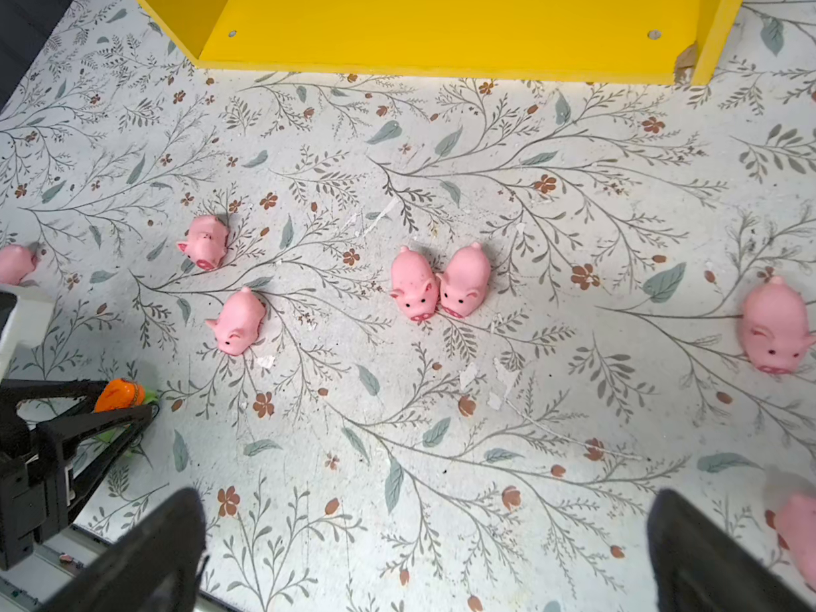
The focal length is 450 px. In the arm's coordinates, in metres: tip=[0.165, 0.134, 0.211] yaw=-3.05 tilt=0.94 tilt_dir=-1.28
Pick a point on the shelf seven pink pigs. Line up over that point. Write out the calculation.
Shelf seven pink pigs: at (412, 283)
Where the gripper would land: (509, 492)
Offset right in the image ~ -0.055 m
Offset up in the image ~ 0.124 m
Image right, in the arm's axes = (cos(yaw), sin(yaw)) = (cos(-3.05), sin(-3.05)) = (-0.996, -0.091)
Image up, in the arm's axes = (-sin(yaw), cos(yaw)) = (0.091, -0.996)
Move = offset right * image right + offset up * image up = -0.055 * (-0.996, -0.091) + 0.124 * (0.091, -0.996) = (0.066, -0.118) m
Goal = tip + move = (0.165, 0.134) + (0.066, -0.118) = (0.231, 0.016) m
Length of the move = sqrt(0.066**2 + (-0.118)**2) = 0.135 m
Lined up already (within 0.02 m)? 0.135 >= 0.02, so no
